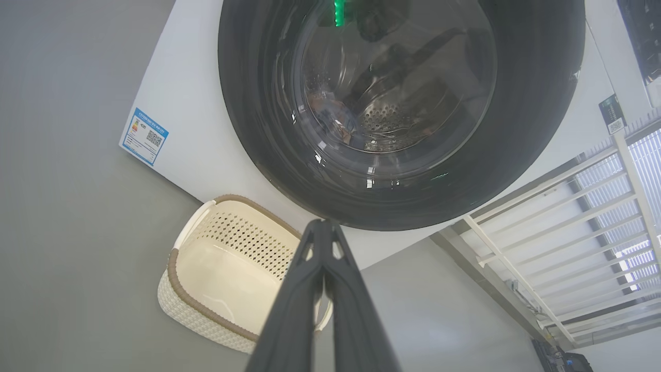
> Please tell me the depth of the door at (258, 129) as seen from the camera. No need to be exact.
391 mm.
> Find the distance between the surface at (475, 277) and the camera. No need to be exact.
It's 1544 mm away.
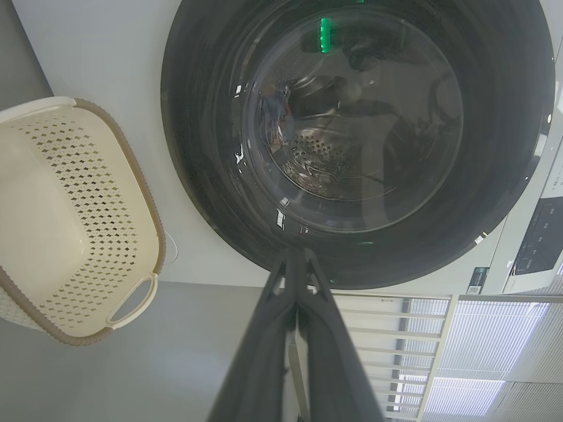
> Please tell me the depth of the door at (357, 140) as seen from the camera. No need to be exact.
390 mm.
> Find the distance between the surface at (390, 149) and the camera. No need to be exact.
It's 375 mm away.
